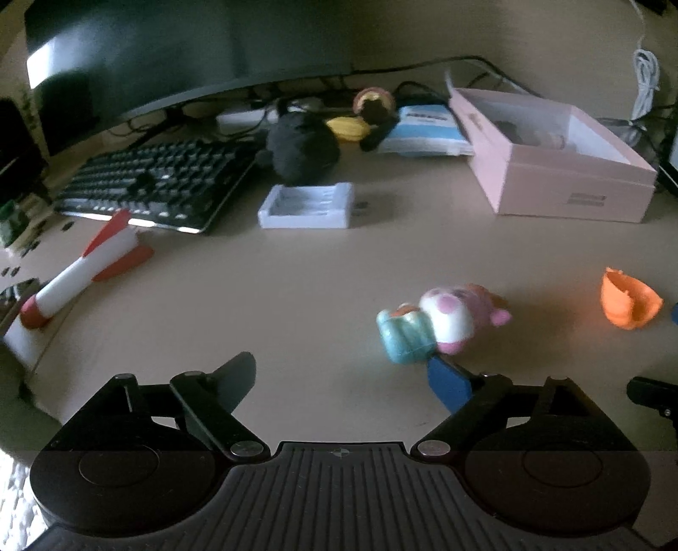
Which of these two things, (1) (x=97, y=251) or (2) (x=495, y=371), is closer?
(2) (x=495, y=371)

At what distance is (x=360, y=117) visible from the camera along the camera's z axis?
368 millimetres

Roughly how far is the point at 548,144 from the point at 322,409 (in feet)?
1.353

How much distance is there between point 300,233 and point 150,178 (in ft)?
0.711

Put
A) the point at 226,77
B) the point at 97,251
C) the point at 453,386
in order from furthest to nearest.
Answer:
the point at 226,77
the point at 97,251
the point at 453,386

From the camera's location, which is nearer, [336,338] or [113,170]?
[336,338]

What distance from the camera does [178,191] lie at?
0.275 metres

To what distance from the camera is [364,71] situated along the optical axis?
38.4 cm

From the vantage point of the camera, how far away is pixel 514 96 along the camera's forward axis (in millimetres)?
321

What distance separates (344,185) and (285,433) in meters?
0.203

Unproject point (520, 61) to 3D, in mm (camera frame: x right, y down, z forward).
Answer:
(277, -337, 340)

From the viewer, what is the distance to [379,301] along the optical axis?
0.665 ft

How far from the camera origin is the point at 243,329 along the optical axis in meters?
0.199

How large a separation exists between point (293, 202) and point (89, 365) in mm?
226

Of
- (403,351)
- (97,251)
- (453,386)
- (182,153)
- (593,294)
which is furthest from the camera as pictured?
(182,153)

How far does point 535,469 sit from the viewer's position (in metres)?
0.047

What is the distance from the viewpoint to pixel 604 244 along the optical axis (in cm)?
21.5

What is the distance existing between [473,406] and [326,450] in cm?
4.4

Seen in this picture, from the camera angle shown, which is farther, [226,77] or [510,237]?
[226,77]

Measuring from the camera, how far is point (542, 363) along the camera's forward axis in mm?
157

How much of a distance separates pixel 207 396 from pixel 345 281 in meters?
0.145

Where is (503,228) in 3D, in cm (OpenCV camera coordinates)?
(13.7, -4.4, 23.9)

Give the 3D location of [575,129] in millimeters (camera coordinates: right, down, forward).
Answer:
(329, -213, 314)
